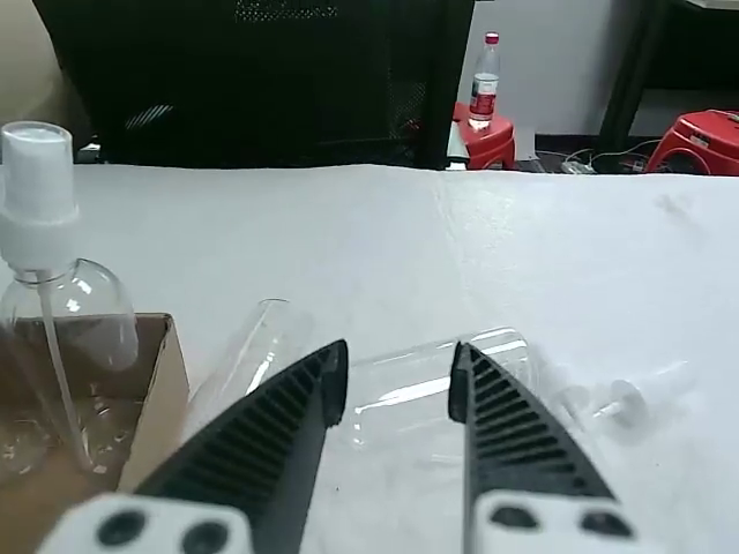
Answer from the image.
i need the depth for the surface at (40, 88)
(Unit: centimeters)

About 120.3 cm

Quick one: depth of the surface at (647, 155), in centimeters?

About 182.9 cm

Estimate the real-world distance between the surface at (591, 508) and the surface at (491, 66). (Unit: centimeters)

About 122.9 cm

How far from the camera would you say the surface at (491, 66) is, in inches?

About 46.1 in

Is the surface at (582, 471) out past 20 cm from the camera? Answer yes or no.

No

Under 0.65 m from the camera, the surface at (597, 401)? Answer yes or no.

Yes

